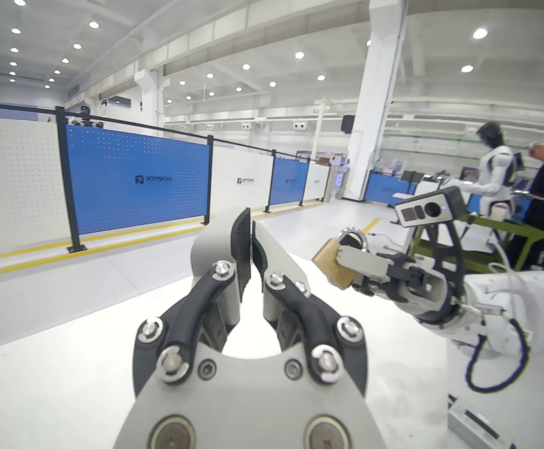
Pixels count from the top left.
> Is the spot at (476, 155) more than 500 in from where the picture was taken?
no
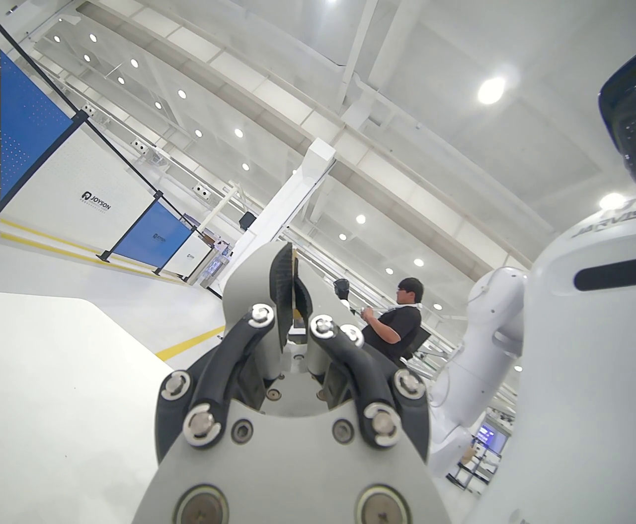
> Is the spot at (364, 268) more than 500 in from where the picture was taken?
no
